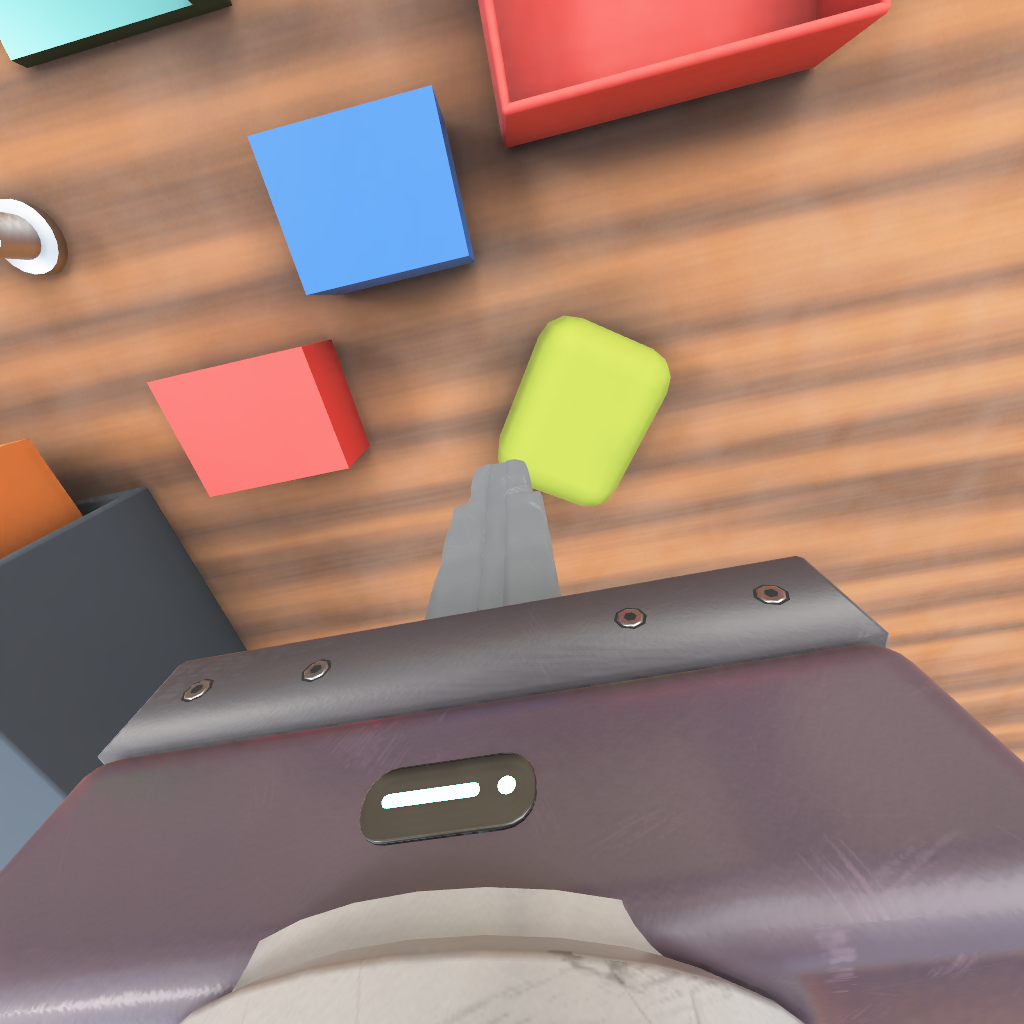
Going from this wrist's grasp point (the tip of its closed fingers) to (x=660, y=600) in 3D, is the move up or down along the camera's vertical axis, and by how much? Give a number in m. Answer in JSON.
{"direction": "down", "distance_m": 0.023}

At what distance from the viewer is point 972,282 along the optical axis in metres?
0.267

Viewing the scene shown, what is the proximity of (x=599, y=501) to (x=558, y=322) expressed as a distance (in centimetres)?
10.4

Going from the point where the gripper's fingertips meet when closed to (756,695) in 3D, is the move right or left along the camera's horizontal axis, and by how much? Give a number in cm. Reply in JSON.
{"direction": "right", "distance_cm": 3.1}

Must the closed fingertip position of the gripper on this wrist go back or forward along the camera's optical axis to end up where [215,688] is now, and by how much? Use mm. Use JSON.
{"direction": "back", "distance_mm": 112}

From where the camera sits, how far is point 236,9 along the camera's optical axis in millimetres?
213

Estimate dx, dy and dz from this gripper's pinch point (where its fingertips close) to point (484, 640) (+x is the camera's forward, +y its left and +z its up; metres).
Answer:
(-0.116, 0.002, -0.030)

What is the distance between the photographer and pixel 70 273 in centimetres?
26.1

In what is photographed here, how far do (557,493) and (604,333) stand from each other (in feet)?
0.303

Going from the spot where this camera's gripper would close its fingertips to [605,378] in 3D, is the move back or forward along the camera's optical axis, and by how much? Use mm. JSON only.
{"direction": "forward", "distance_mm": 50}

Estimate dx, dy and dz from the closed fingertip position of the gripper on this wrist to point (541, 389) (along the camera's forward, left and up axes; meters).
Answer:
(0.055, -0.019, 0.056)

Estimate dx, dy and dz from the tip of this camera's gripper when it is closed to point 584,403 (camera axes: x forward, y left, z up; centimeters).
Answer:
(5.6, -4.2, 4.9)

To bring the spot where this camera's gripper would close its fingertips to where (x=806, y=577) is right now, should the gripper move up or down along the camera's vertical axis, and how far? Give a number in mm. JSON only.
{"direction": "down", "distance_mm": 19}

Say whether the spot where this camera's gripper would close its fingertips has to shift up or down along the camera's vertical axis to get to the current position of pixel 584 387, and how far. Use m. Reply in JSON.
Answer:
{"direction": "up", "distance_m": 0.057}

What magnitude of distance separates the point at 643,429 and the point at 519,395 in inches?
2.88

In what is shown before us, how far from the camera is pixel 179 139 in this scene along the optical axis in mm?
234

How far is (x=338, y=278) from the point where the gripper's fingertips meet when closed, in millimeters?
141

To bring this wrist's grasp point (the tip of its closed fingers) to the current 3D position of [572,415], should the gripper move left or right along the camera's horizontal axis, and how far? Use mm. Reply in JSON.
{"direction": "right", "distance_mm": 36}

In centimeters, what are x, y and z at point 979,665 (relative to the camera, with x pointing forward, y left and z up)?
(40.0, -41.9, -13.8)

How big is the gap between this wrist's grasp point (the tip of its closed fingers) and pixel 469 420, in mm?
129
